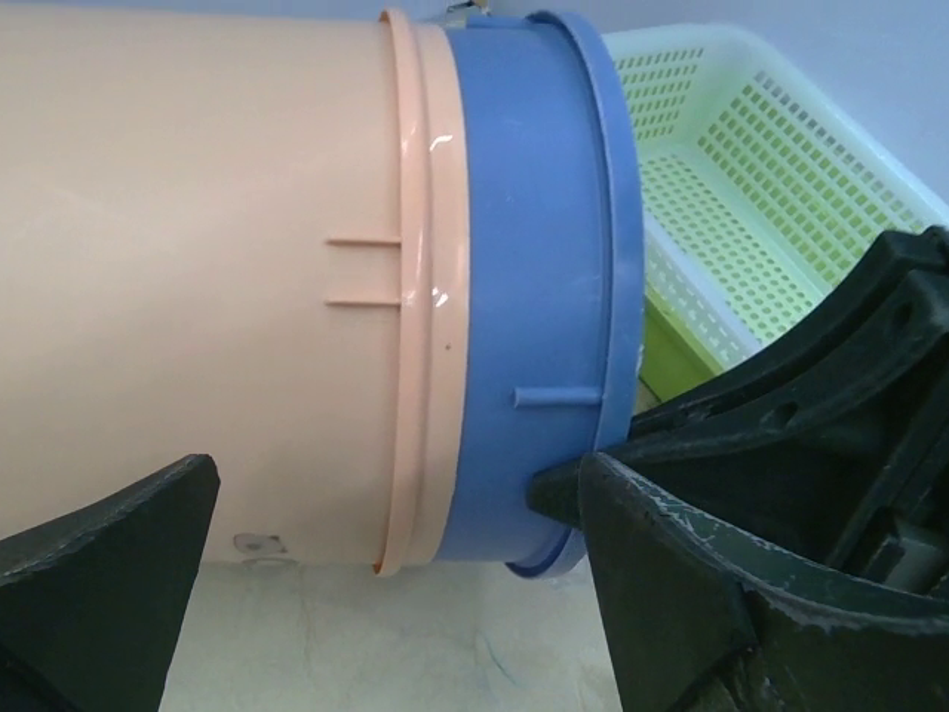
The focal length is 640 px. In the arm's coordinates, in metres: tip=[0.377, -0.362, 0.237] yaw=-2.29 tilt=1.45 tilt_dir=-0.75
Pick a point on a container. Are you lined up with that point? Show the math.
Container: pixel (153, 241)
Spot straight below the gripper: (326, 650)
Offset right in the picture: about -0.067 m
Offset up in the picture: about 0.055 m
Picture right, in the arm's axes = (cos(yaw), sin(yaw)) = (cos(-2.29), sin(-2.29)) = (-0.659, -0.752)
Picture up, in the arm's axes = (-sin(yaw), cos(yaw)) = (0.752, -0.659)
Move = offset right * picture right + offset up * picture up = -0.067 * (-0.659, -0.752) + 0.055 * (0.752, -0.659) = (0.086, 0.014) m
Goal = tip + move = (0.377, -0.362) + (0.086, 0.014) = (0.463, -0.348) m
Distance to move = sqrt(0.086^2 + 0.014^2) = 0.087 m
Lined up (within 0.02 m)? 0.087 >= 0.02, so no
